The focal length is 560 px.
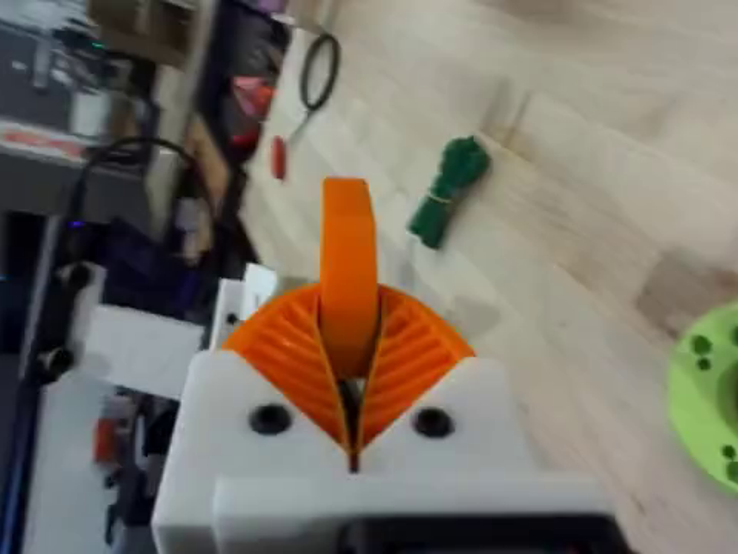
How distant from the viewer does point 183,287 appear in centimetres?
115.4

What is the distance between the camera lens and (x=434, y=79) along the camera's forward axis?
0.551 meters

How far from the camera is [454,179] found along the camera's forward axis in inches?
18.59

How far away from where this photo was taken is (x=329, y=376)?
6.40 inches

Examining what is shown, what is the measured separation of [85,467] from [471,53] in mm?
2276

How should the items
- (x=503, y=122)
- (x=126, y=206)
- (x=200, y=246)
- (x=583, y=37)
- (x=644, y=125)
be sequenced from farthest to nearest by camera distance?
(x=126, y=206) > (x=200, y=246) > (x=503, y=122) > (x=583, y=37) > (x=644, y=125)

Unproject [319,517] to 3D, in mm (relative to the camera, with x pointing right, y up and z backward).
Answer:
(-10, -45, -106)

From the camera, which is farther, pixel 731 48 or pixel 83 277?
pixel 83 277

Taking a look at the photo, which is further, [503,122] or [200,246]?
[200,246]

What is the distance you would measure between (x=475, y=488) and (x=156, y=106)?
10.412 feet

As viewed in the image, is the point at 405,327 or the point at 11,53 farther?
the point at 11,53

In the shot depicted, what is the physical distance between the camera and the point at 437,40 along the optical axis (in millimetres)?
555

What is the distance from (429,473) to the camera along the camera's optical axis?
122 millimetres

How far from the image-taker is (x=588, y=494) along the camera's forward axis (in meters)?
0.112

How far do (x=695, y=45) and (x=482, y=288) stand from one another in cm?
21.1

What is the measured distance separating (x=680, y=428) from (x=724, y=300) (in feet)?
0.229

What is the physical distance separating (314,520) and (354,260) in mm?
91

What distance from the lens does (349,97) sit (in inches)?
27.52

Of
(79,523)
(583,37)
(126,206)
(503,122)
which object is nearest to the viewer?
(583,37)

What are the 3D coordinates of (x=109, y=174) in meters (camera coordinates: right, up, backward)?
(-1.530, 0.605, -3.232)

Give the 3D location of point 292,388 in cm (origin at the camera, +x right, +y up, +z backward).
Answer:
(-2.1, -3.1, -15.6)

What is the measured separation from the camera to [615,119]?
14.59 inches

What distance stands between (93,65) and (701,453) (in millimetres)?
4402
